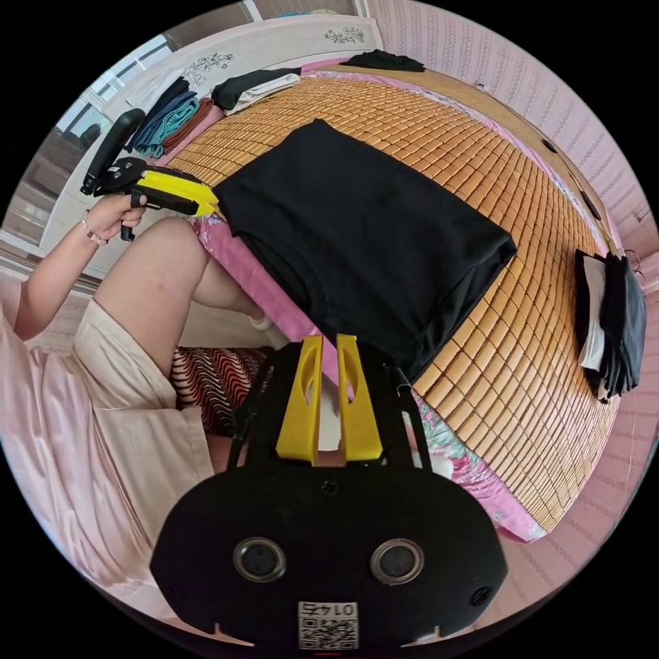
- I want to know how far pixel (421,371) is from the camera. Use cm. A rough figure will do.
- The camera is 20 cm from pixel (421,371).
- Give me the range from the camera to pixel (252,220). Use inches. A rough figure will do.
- I'd estimate 10 in.
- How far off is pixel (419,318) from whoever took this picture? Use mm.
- It's roughly 205 mm from the lens.
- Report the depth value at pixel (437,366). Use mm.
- It's 207 mm away.
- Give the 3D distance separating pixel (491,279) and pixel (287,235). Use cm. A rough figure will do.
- roughly 29 cm
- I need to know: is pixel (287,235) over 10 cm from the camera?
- Yes.
